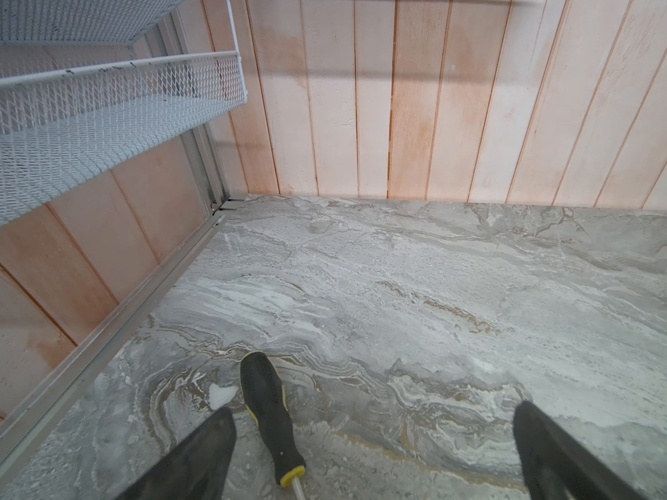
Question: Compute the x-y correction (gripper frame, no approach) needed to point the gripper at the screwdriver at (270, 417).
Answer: Left 0.065 m, down 0.077 m

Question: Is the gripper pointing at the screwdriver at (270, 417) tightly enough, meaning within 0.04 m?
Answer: Nope

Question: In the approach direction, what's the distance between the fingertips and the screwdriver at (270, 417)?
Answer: 0.057 m

